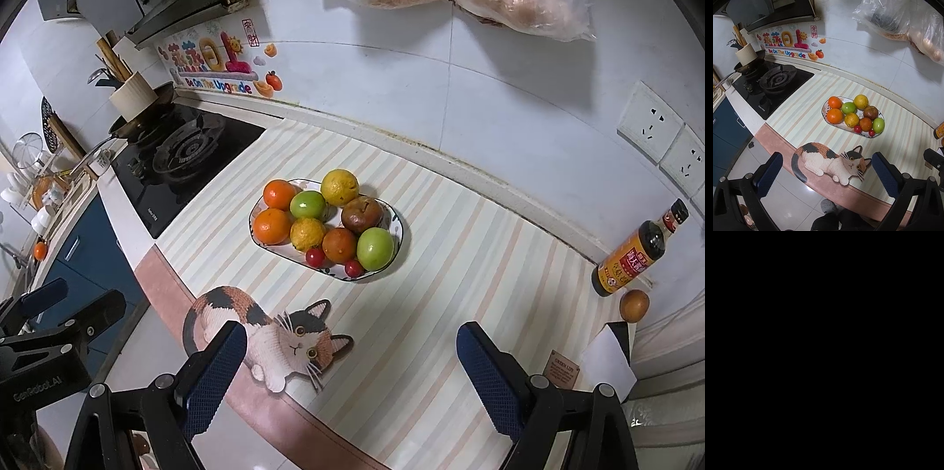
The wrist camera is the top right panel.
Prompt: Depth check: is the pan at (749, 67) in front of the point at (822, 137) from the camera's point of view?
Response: no

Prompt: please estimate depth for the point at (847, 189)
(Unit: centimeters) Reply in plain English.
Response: Measured from the camera, the point at (847, 189) is 31.3 centimeters away.

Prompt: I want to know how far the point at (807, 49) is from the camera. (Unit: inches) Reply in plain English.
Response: Measured from the camera, the point at (807, 49) is 23.8 inches away.

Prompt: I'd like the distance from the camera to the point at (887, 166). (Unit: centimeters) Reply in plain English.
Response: The point at (887, 166) has a depth from the camera of 7.8 centimeters.

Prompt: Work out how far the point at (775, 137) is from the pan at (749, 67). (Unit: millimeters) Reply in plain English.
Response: A straight line from the point at (775, 137) to the pan at (749, 67) would be 621 millimeters long.

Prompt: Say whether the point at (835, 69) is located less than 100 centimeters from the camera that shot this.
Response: yes

